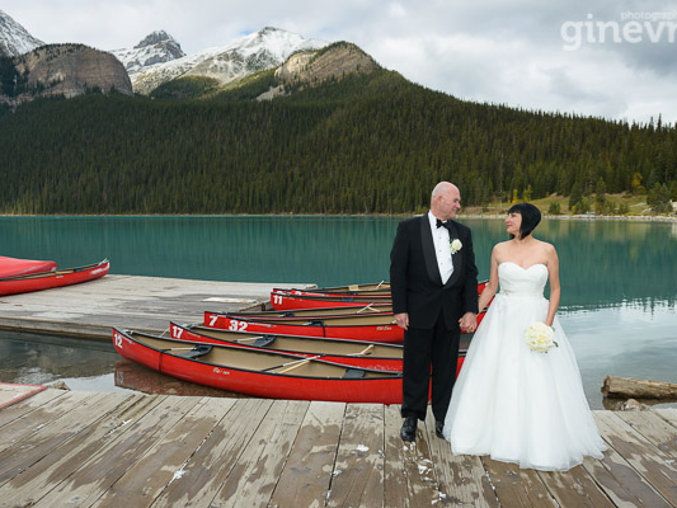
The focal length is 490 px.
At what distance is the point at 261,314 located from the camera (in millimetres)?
13261

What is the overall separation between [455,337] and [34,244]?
6128 cm

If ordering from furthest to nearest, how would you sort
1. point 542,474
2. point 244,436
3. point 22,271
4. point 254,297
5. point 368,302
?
point 22,271 → point 254,297 → point 368,302 → point 244,436 → point 542,474

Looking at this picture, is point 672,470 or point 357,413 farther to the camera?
point 357,413

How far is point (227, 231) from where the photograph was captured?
72716 millimetres

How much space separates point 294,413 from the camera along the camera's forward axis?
483 cm

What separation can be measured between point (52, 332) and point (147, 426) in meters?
12.1

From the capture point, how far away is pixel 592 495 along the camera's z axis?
3339 mm

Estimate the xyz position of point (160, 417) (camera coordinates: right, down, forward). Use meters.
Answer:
(-1.71, 1.57, 4.75)

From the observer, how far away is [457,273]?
13.8 ft

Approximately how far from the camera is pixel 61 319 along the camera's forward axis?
1464 cm

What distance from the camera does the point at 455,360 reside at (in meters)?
4.35

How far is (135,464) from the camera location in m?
3.81

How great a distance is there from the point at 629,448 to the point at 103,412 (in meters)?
4.80

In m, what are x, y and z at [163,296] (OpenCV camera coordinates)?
(-6.45, 1.57, 18.14)

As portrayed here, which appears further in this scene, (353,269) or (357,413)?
(353,269)

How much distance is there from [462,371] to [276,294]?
1250cm

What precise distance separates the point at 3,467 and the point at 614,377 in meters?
10.8

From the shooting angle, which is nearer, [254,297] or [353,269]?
[254,297]

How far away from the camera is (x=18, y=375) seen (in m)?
12.0

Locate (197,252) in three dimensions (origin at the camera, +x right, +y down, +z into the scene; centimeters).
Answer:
(-1283, -16, 4487)

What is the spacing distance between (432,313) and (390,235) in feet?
191

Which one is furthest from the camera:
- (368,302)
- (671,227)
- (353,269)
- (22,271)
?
(671,227)
